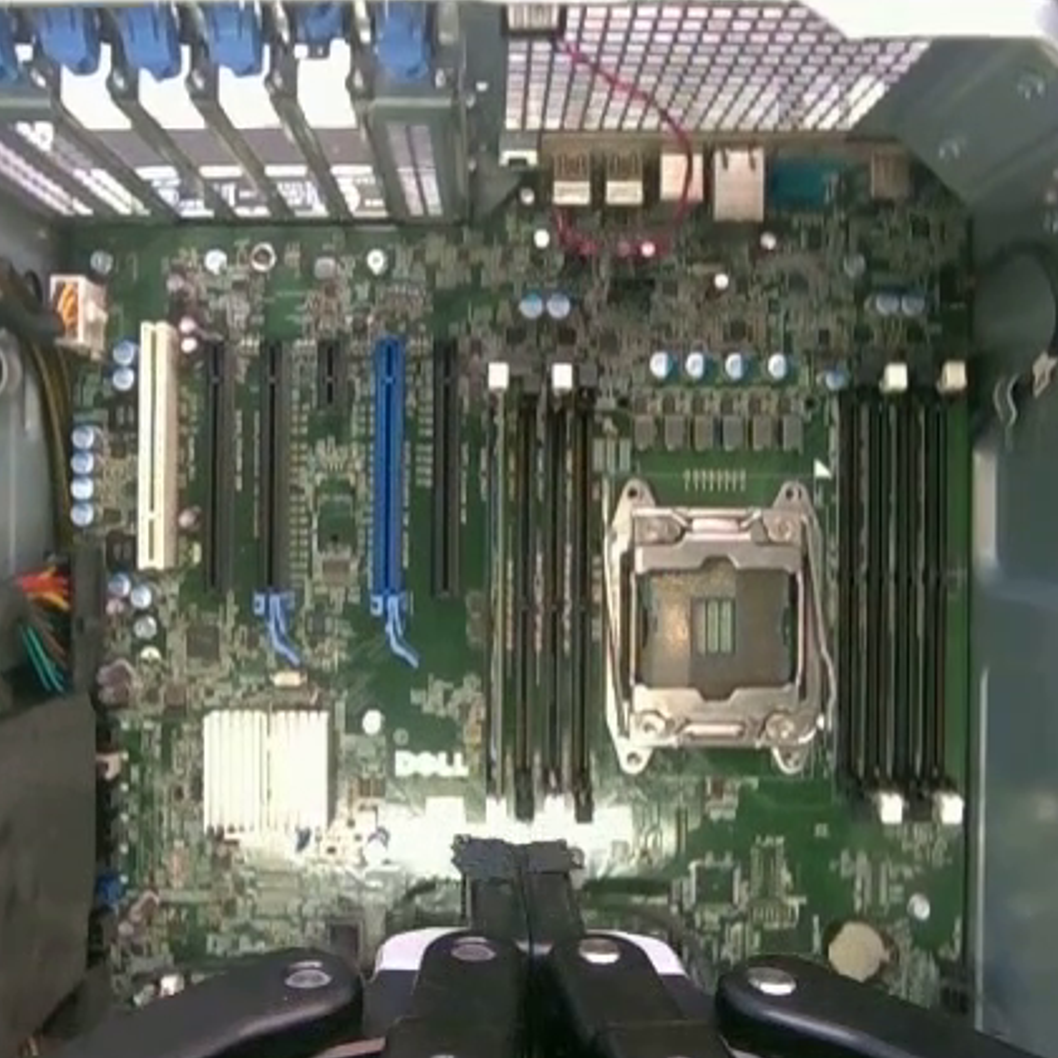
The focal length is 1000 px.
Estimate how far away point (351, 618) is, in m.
0.356
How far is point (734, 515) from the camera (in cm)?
35.0
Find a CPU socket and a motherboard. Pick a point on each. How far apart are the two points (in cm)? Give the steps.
CPU socket: pixel (714, 623), depth ≈ 35.1 cm
Motherboard: pixel (542, 522), depth ≈ 35.4 cm
Offset in the image plane ≈ 7.0 cm
Depth offset = 35.4 - 35.1 = 0.3 cm
Distance = sqrt(offset in the image plane^2 + depth offset^2) = sqrt(7.0^2 + 0.3^2) = 7.0 cm
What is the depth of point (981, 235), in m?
0.346
